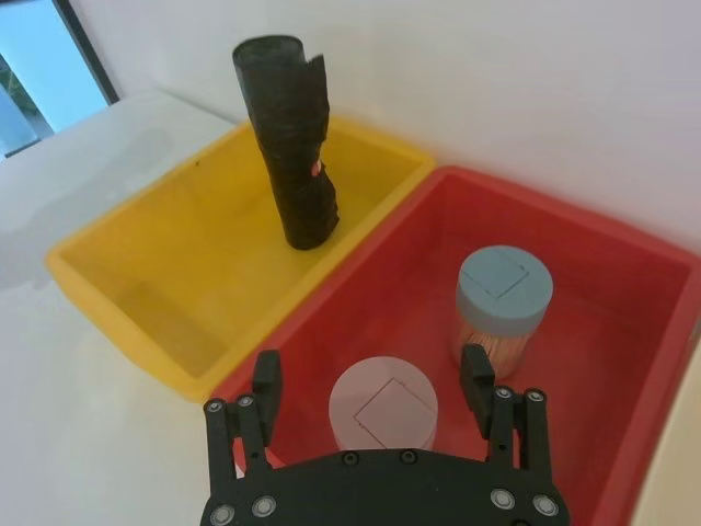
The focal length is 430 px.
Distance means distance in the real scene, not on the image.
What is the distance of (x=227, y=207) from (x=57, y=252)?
0.149 meters

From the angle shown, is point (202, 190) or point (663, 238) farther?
point (202, 190)

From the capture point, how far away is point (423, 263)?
1.237ft

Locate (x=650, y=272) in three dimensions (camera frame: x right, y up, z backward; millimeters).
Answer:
(205, -6, -294)

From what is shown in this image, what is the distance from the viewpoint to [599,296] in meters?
0.326

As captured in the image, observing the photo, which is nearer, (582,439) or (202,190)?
(582,439)

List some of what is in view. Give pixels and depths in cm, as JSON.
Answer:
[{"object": "pink-lidded jar", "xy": [383, 408], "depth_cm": 20.7}, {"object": "blue-lidded jar", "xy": [502, 297], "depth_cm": 24.3}]

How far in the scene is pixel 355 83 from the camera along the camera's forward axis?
15.83 inches

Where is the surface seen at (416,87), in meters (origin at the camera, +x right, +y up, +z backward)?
(0.054, 0.149, -0.364)

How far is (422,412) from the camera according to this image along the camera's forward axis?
0.204 meters

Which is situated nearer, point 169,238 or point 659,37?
point 659,37

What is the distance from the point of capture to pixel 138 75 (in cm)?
66.9

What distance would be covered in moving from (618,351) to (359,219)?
0.793ft

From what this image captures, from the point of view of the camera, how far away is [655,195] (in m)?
0.286

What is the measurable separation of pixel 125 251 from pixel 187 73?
317 mm

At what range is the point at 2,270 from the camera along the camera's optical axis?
1.362ft

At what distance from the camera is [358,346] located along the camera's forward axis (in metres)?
0.333

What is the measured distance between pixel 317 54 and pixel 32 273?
13.49 inches
